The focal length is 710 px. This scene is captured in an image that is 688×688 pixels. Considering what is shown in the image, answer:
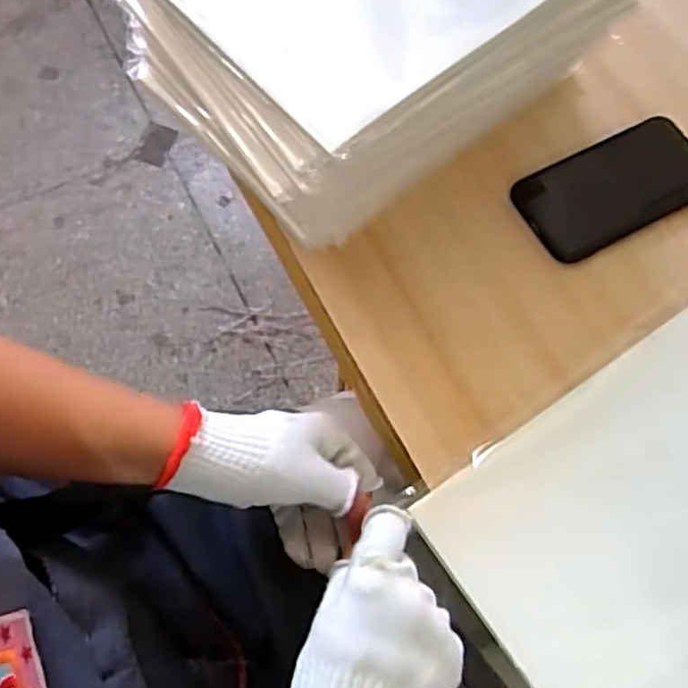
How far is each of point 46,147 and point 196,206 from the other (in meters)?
0.342

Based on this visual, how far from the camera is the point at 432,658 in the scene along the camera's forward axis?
35.3 centimetres

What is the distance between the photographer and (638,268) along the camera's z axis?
20.00 inches

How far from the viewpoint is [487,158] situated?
1.775ft

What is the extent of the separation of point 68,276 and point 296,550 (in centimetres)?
109.8

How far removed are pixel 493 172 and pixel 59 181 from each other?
3.883 ft

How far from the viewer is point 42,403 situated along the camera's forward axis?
380 mm

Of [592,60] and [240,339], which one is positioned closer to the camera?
[592,60]

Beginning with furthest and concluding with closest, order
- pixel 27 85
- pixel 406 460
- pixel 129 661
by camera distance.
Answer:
pixel 27 85
pixel 406 460
pixel 129 661

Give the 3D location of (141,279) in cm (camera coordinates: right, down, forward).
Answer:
(-39.8, -12.7, 139.2)

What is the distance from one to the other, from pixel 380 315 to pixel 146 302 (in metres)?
0.969

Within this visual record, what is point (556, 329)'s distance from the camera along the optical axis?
0.491 metres

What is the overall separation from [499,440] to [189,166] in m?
1.207

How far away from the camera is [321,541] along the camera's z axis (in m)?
0.446

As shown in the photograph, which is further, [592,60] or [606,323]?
[592,60]

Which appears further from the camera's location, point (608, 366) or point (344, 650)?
point (608, 366)

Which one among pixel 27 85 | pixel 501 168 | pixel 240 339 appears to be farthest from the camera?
pixel 27 85

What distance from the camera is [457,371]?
481mm

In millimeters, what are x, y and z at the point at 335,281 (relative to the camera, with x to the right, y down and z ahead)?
(-6, -44, 495)

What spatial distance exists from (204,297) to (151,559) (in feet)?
3.125

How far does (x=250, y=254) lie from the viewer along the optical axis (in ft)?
4.719

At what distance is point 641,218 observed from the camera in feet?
1.715

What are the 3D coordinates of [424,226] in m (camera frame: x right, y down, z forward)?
(0.060, -0.088, 0.528)
